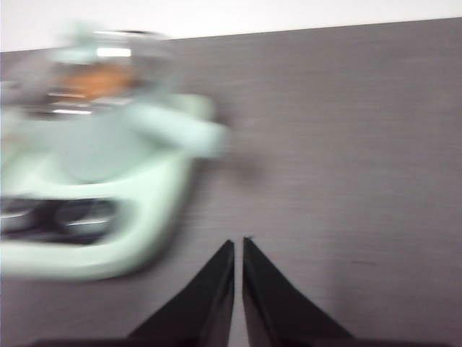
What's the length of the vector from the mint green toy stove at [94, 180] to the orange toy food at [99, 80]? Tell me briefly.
Looks like 9.9 centimeters.
